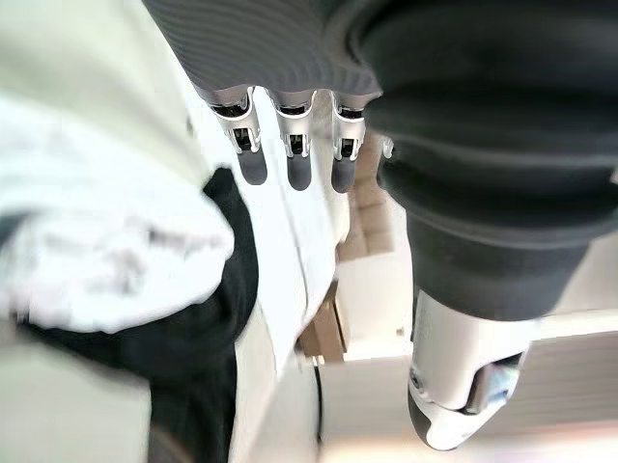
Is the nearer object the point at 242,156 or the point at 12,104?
the point at 242,156

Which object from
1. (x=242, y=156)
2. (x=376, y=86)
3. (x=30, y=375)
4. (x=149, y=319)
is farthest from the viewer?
(x=149, y=319)

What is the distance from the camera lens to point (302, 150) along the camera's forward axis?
0.16 meters

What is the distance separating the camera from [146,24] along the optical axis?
397 mm

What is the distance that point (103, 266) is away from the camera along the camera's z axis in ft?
0.80

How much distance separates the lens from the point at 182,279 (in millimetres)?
295

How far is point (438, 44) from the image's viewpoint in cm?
4.6

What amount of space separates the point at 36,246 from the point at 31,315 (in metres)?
0.05

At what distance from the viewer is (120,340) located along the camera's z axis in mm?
266

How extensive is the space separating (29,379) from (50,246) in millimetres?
97

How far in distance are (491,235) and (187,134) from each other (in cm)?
47.4

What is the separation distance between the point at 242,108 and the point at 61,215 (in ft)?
0.61

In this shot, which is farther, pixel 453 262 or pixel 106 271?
pixel 106 271

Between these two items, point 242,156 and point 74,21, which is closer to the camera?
point 242,156

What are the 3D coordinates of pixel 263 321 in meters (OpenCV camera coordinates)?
(-0.104, 0.148, 0.598)

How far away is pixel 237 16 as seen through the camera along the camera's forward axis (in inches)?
2.49

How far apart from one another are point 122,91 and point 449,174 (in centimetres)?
39.0

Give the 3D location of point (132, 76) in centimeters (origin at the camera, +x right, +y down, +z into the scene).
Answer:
(-20.9, -19.6, 34.6)

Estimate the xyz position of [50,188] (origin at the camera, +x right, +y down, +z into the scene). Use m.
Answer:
(-0.195, -0.043, 0.222)

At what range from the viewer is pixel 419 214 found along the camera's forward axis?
5.9 centimetres

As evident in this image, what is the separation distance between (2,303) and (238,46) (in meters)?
0.24

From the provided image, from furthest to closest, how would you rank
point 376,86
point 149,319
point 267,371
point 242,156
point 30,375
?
point 267,371
point 149,319
point 30,375
point 242,156
point 376,86

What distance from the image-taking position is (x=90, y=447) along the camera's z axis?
24.7 centimetres
